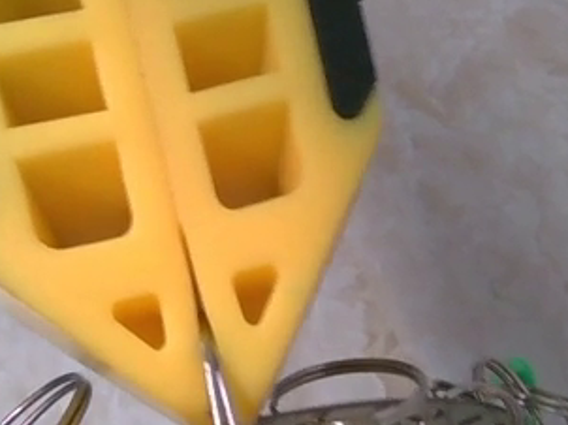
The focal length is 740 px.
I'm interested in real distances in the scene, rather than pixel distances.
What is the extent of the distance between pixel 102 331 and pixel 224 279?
0.01 meters

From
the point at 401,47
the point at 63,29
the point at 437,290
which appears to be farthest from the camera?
the point at 401,47

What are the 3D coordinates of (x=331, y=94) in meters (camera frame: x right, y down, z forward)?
(0.005, -0.013, 0.084)

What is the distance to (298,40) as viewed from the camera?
84mm

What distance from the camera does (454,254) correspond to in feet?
1.41

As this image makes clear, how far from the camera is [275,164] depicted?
9.3 cm

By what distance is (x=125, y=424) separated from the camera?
1.159ft

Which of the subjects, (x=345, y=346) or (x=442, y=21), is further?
(x=442, y=21)

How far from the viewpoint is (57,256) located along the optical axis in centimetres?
7.7

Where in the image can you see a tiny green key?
(518, 369)

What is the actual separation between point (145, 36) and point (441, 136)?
1.366ft

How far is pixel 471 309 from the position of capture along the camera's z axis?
41.0cm

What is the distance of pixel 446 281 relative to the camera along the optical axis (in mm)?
418

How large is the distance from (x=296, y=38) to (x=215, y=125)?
0.01 meters

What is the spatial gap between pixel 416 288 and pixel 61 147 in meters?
0.35

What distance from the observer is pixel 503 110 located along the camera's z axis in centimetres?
49.6

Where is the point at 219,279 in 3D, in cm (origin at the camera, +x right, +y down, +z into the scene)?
(-0.7, 0.7, 8.1)

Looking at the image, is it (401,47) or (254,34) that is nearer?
(254,34)
